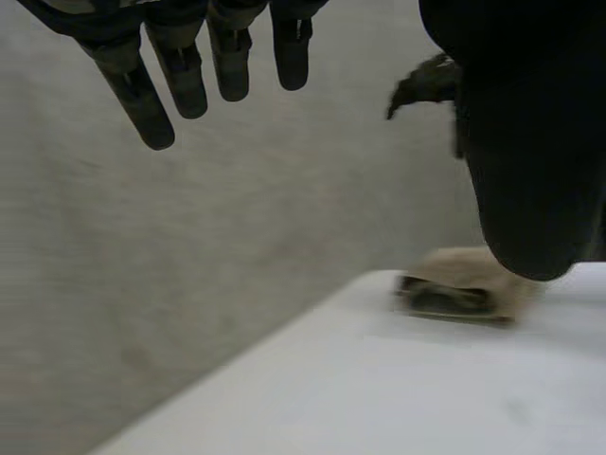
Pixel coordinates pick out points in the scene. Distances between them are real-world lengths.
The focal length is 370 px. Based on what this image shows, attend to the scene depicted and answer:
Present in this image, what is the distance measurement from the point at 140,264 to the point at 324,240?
0.460 meters

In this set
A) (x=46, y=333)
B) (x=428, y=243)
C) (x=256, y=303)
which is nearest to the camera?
(x=46, y=333)

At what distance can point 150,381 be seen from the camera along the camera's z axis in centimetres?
64.1

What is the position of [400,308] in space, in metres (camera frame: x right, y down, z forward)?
(0.177, 0.144, 0.685)

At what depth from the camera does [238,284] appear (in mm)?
776

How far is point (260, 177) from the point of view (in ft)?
2.751

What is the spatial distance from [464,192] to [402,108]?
0.508m

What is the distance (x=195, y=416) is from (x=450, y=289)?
16.89 inches

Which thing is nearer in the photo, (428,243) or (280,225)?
(280,225)

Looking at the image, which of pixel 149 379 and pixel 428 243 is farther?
pixel 428 243

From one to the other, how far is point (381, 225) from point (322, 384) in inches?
26.76

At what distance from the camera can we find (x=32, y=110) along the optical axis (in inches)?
22.01

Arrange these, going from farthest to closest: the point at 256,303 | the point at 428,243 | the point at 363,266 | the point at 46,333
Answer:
1. the point at 428,243
2. the point at 363,266
3. the point at 256,303
4. the point at 46,333

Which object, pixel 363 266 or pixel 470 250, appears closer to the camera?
pixel 470 250

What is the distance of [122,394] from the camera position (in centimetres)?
61.0

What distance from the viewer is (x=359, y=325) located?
67.2cm

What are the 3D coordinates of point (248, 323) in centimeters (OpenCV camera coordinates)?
(-11.7, 19.7, 78.5)

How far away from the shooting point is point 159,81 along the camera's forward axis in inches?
27.23

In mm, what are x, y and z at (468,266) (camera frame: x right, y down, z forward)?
(270, 59, 608)

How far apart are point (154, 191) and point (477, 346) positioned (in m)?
0.583

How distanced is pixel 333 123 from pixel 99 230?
655mm

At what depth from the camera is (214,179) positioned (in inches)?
29.92

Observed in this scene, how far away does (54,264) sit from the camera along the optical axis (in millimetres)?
563
